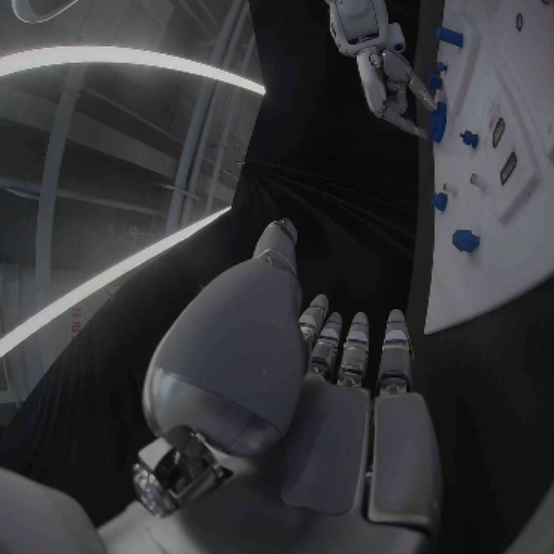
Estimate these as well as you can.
The camera sees pixel (244, 191) at a depth of 138.7 centimeters.
The camera sees pixel (82, 247) at a depth of 161.2 centimeters.
The camera sees pixel (329, 218) at a depth of 105.8 centimeters.
The camera sees pixel (284, 154) at a depth of 130.9 centimeters.
The camera sees pixel (132, 318) at a depth of 72.8 centimeters.
